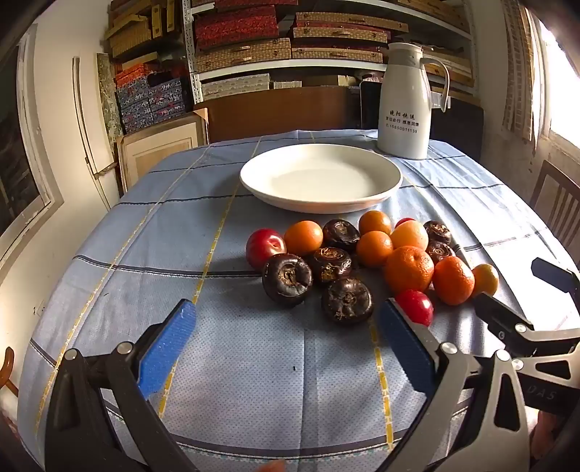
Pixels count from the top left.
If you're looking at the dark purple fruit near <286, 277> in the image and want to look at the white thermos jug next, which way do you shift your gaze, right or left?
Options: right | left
right
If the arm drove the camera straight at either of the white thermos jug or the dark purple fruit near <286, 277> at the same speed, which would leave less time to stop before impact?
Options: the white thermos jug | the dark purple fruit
the dark purple fruit
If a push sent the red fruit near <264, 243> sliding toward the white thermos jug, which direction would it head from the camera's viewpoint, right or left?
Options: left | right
right
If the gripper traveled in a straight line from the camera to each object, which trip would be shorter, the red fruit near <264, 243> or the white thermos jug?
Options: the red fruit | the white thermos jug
the red fruit
